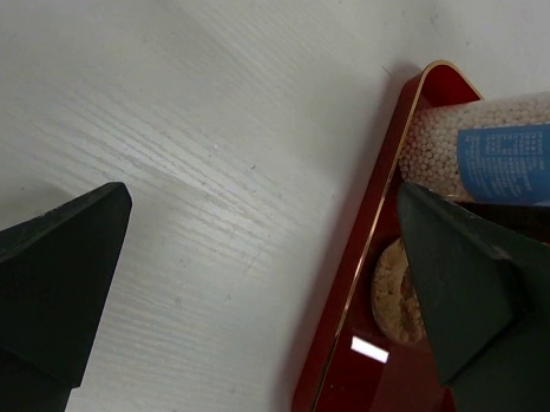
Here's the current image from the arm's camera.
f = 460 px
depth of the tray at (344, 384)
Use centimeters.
24.6 centimeters.
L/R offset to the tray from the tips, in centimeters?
Right 4.2 centimeters.
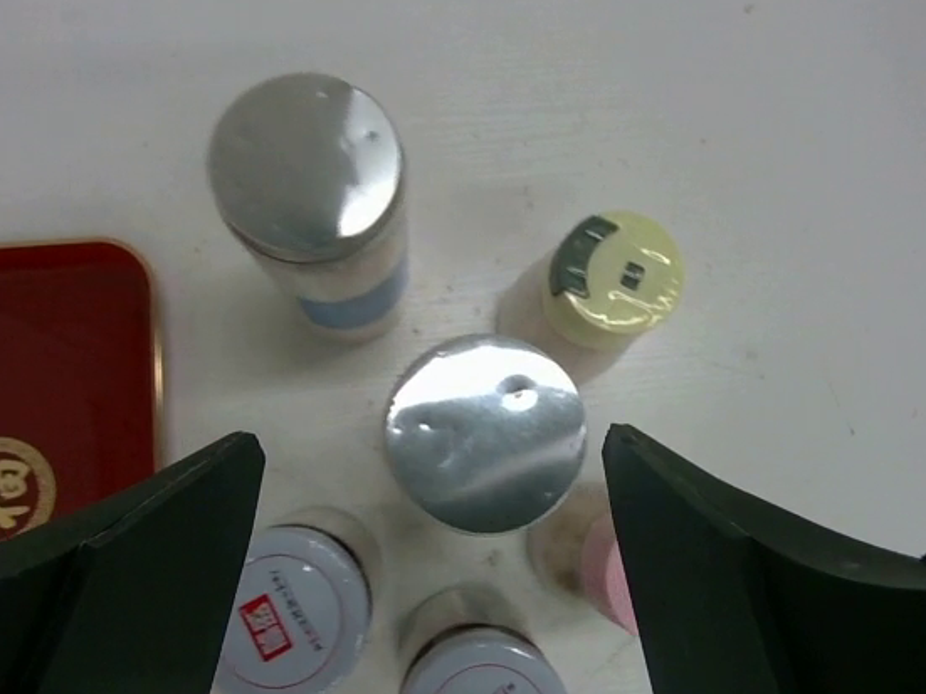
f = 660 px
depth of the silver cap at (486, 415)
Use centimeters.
18.5 centimeters.
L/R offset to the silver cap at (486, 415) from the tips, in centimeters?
Right 1.4 centimeters.
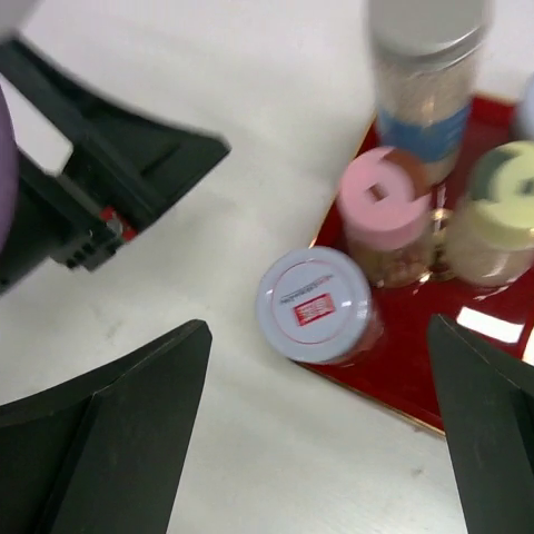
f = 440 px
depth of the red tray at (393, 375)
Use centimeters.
30.8 centimeters.
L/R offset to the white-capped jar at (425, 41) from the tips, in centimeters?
Right 4.8 centimeters.
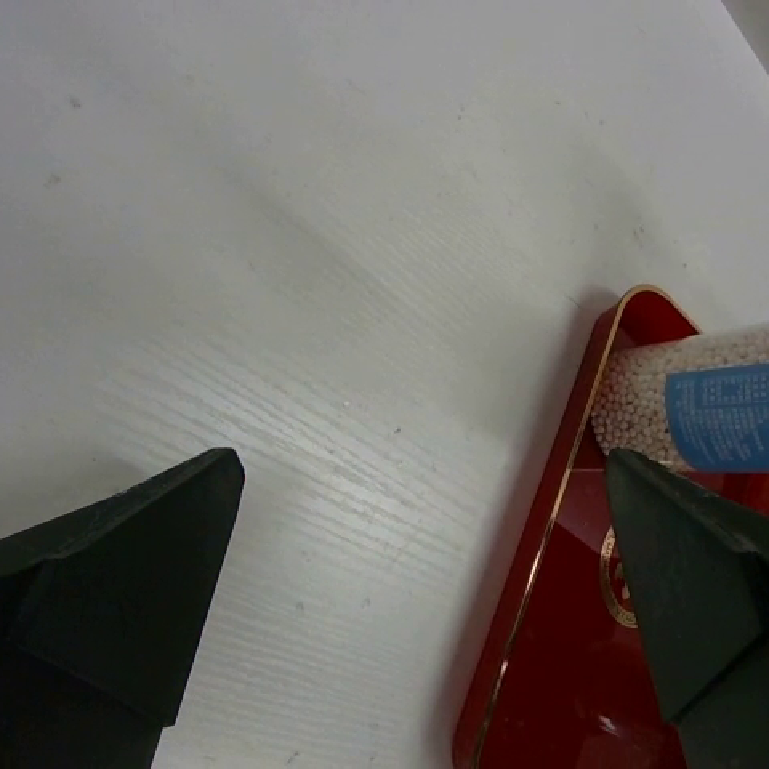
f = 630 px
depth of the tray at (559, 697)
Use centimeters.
26.2 centimeters.
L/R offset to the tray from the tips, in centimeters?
Right 5.5 centimeters.
